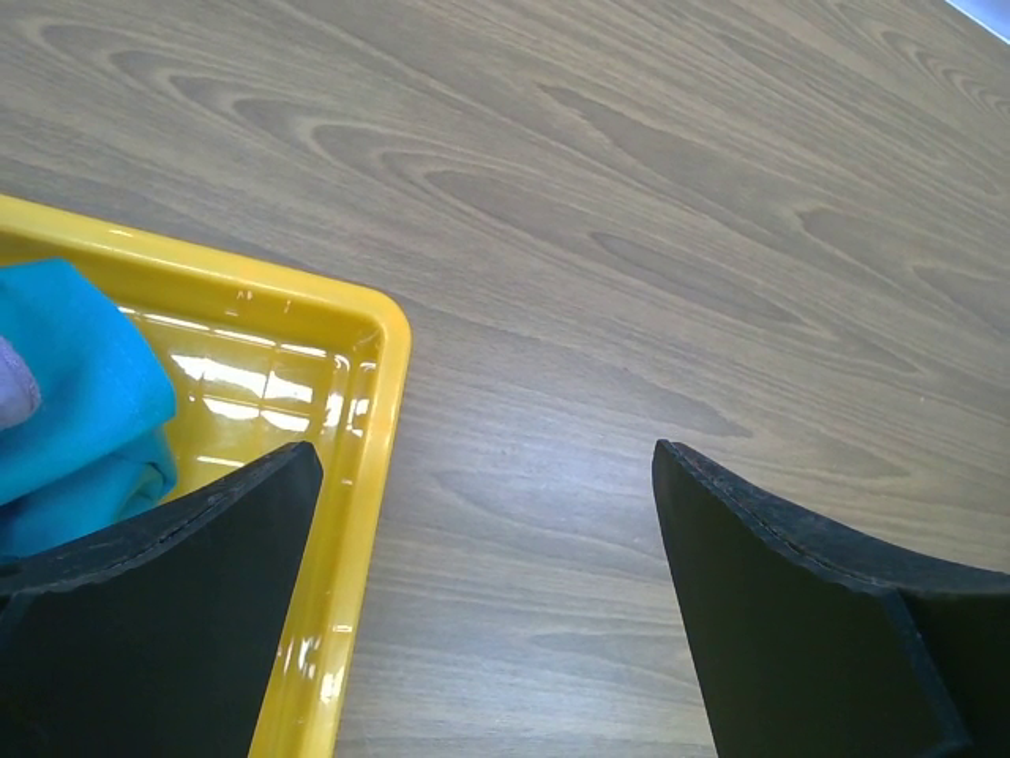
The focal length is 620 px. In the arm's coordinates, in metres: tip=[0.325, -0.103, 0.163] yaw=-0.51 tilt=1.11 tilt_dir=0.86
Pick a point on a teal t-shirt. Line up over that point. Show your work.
Teal t-shirt: pixel (63, 379)
Going straight down, the gripper lands at: (380, 478)
Offset right in the image ≈ -0.105 m
Offset up in the image ≈ 0.025 m
Image right, in the arm's axes = (cos(yaw), sin(yaw)) = (cos(-0.51), sin(-0.51)) = (0.873, -0.488)
Image up, in the arm's axes = (-sin(yaw), cos(yaw)) = (0.488, 0.873)
Move = offset right · image right + offset up · image up = -0.105 · (0.873, -0.488) + 0.025 · (0.488, 0.873) = (-0.079, 0.073) m
Target = tip + move = (0.325, -0.103) + (-0.079, 0.073) = (0.246, -0.030) m
Distance to move = √((-0.079)² + 0.073²) = 0.108 m
Already lined up (within 0.02 m)? 0.108 ≥ 0.02, so no
